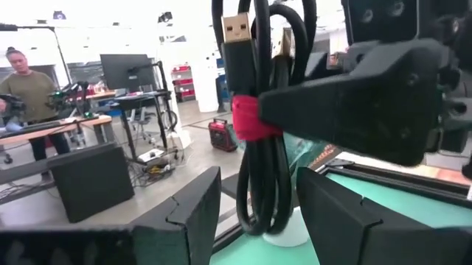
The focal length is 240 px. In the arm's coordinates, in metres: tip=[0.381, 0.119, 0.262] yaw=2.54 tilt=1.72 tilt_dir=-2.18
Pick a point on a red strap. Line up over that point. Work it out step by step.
Red strap: pixel (253, 129)
Spot straight below the gripper: (260, 176)
Gap right in the image ≈ -0.002 m
Gap up in the image ≈ -0.006 m, ignoring height (the point only appears above the landing spot because of the viewpoint)
Image right, in the arm's axes = (cos(yaw), sin(yaw)) = (cos(2.54), sin(2.54)) = (-0.824, 0.566)
Image up, in the arm's axes = (-sin(yaw), cos(yaw)) = (-0.566, -0.824)
Move = gap right · image right + gap up · image up = -0.002 · (-0.824, 0.566) + (-0.006) · (-0.566, -0.824) = (0.005, 0.004) m
New position = tip + move = (0.381, 0.119) + (0.005, 0.004) = (0.386, 0.123) m
Distance to move = √(0.005² + 0.004²) = 0.006 m
Lined up already (within 0.02 m)? 0.006 < 0.02, so yes
